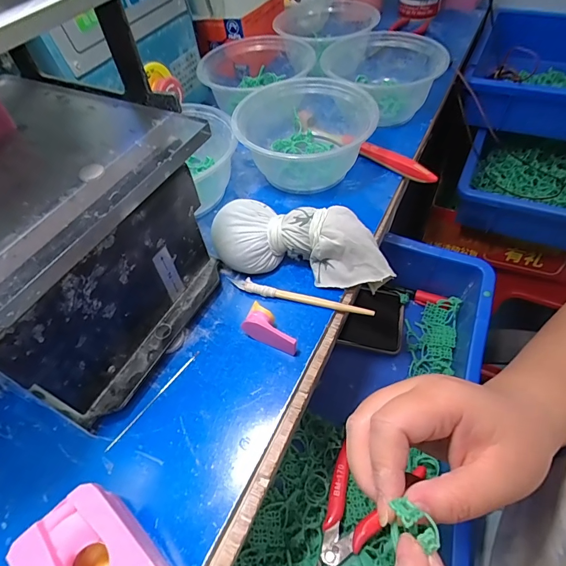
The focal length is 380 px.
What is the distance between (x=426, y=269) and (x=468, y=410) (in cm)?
27.6

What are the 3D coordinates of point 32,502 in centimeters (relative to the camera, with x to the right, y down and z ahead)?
(-15.5, 13.6, 23.9)

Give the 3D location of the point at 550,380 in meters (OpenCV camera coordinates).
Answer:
(0.163, 0.060, 0.235)

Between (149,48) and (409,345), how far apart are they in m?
0.418

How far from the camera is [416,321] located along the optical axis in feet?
1.464

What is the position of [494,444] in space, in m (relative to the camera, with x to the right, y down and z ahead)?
(0.101, 0.077, 0.183)

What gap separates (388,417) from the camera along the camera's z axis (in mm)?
182

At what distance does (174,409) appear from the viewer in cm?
26.6

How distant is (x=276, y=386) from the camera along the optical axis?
10.67 inches

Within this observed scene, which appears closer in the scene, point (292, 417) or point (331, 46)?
point (292, 417)

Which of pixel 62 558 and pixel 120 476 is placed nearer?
pixel 62 558

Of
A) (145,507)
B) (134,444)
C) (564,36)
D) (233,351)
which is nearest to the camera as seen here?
(145,507)

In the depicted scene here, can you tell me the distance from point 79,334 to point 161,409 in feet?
0.261

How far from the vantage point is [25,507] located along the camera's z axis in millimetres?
238

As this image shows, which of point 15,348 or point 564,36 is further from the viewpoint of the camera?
point 564,36

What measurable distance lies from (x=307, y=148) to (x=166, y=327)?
23.9cm

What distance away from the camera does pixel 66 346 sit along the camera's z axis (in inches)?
8.61

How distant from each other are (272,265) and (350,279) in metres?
0.065

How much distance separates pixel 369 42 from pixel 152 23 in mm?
254

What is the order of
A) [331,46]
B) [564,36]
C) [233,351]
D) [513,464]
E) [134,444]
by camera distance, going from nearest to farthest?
[513,464] < [134,444] < [233,351] < [331,46] < [564,36]

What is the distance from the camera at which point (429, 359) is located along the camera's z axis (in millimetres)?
418

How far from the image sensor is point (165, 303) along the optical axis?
0.294m

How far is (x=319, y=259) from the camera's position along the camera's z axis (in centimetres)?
31.0
